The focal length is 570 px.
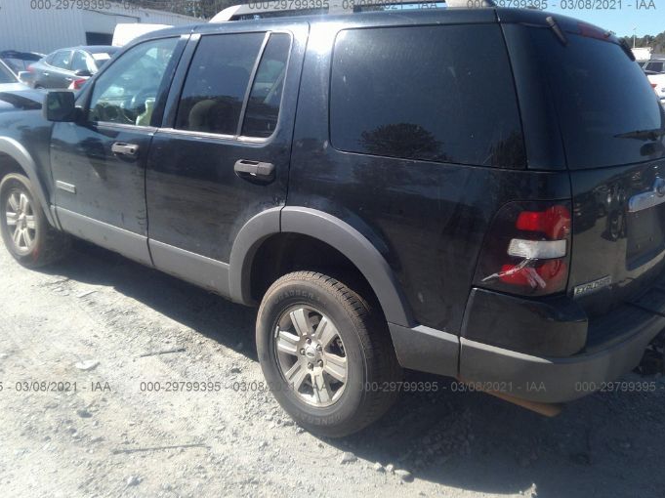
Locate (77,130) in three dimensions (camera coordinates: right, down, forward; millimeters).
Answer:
(-1813, -846, 4068)

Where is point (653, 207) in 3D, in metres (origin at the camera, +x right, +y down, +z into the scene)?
(1.49, -0.19, 2.58)

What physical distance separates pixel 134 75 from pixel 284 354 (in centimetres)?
224

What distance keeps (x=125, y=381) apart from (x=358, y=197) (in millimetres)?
1894

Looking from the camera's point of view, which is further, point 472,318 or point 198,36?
point 198,36

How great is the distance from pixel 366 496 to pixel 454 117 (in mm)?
1699

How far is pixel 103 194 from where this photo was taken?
3903 millimetres

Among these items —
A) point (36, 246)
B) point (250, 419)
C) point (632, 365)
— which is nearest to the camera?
point (632, 365)

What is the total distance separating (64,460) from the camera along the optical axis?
2.75m

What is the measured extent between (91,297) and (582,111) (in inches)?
149

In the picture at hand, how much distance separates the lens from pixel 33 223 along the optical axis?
189 inches

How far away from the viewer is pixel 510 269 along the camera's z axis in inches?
83.0

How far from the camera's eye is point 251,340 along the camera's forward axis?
3930mm

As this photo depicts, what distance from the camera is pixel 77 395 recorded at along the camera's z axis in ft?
10.6

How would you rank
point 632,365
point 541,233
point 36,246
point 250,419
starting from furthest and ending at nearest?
point 36,246 → point 250,419 → point 632,365 → point 541,233

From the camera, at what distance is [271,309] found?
2.99 metres

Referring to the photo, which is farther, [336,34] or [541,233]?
[336,34]

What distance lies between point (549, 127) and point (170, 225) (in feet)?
7.51

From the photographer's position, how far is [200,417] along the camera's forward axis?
3086 mm

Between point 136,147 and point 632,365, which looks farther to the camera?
point 136,147

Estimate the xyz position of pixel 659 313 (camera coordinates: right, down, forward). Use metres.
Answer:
(1.47, 0.29, 2.52)

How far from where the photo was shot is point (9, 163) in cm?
500

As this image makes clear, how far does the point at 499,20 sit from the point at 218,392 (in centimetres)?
245
